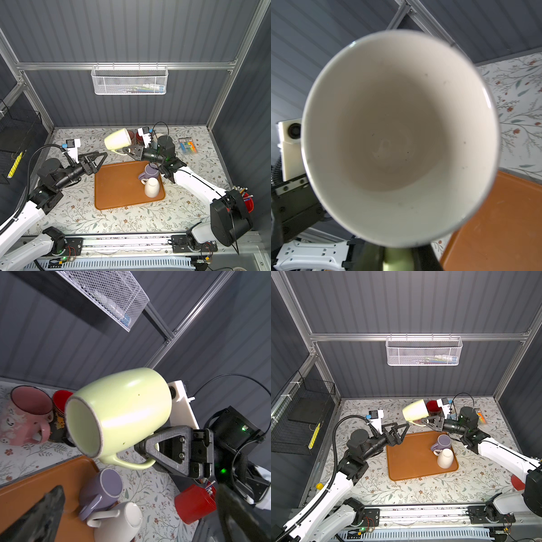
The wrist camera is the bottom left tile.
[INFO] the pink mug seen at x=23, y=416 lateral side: left
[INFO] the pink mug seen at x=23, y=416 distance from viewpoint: 32.5 cm
